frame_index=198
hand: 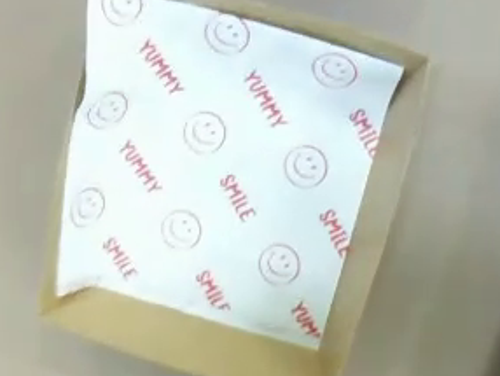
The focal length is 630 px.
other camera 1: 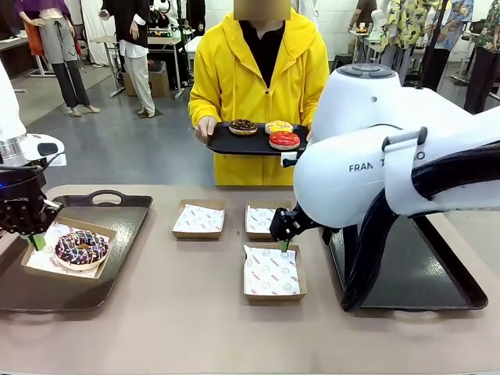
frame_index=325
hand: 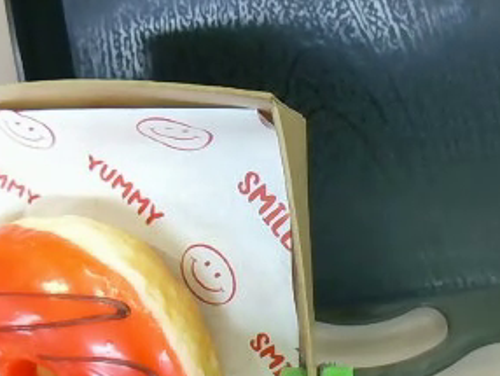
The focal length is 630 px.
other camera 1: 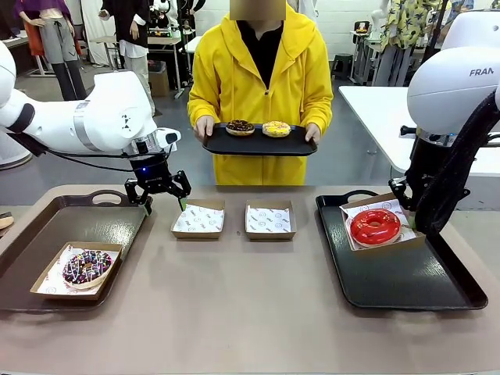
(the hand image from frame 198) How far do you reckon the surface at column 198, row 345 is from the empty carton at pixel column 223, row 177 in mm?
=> 73 mm
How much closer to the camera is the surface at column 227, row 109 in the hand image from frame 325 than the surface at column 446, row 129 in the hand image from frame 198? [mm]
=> 118 mm
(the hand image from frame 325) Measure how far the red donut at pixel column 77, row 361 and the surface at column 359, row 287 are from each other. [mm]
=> 196 mm
